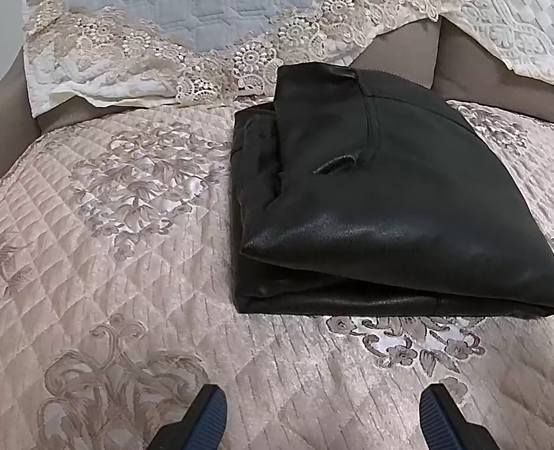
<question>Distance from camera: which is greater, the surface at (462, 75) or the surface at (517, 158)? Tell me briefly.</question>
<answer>The surface at (462, 75), by depth.</answer>
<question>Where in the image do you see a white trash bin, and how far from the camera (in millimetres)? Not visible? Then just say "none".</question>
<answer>none</answer>
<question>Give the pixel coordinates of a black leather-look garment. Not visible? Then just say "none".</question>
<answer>(385, 210)</answer>
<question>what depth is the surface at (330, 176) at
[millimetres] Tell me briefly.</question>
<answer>Around 194 mm.</answer>
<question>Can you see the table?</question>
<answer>No.</answer>
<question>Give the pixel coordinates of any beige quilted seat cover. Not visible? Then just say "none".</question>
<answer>(62, 291)</answer>
